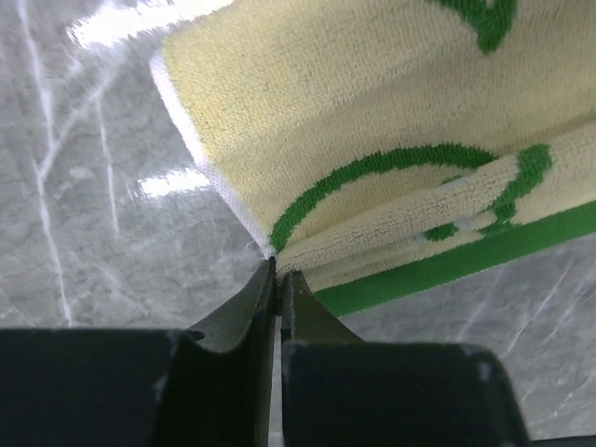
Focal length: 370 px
[request] The spot at pixel column 335, row 409 is how far from the camera?
[reply] 3.0 cm.
[request] Between the spot at pixel column 486, row 342 and the spot at pixel column 409, row 146, which is further from where the shot was taken?
[reply] The spot at pixel column 486, row 342.
[request] How far off is the spot at pixel column 291, row 156 from whoever took this picture?
[reply] 12.8 cm.
[request] Who's farther from the camera here, the spot at pixel column 467, row 203 or the spot at pixel column 461, row 359?
[reply] The spot at pixel column 467, row 203.
[request] What is the distance between the camera and the spot at pixel column 527, row 33?
[reply] 10.9 cm.
